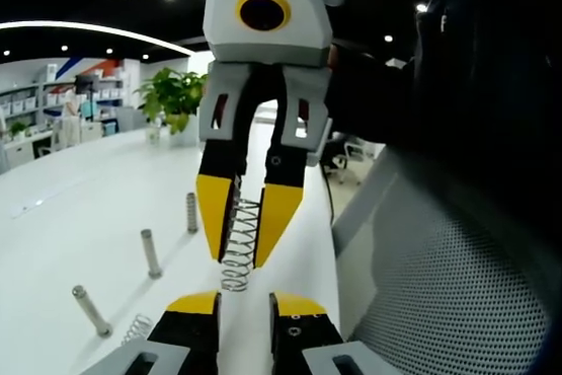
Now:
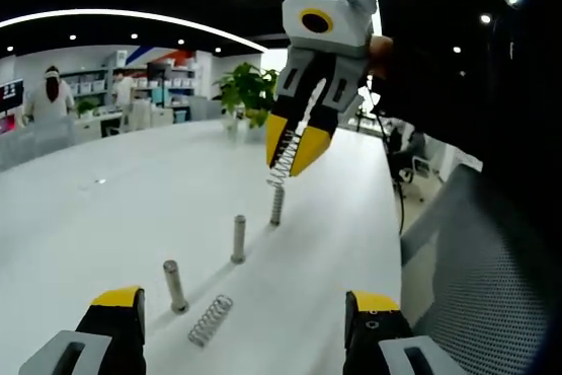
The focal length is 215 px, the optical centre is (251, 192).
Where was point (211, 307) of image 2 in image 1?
[131, 328]
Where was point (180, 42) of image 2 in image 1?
[109, 51]
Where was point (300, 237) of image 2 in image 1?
hidden
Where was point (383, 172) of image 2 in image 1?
hidden
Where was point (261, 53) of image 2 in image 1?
[188, 56]
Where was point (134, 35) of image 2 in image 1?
[64, 47]
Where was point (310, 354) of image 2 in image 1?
[241, 365]
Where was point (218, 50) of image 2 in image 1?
[145, 56]
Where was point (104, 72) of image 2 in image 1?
[35, 88]
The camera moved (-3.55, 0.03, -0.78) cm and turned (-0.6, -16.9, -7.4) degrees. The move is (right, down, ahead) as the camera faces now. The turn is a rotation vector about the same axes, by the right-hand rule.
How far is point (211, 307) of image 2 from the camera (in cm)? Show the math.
Match in image 1: (131, 328)
Lens distortion: too large to triangulate
Estimated depth: about 17.5 cm
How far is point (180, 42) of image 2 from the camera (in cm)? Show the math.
Match in image 1: (109, 51)
Lens distortion: too large to triangulate
Estimated depth: about 431.9 cm
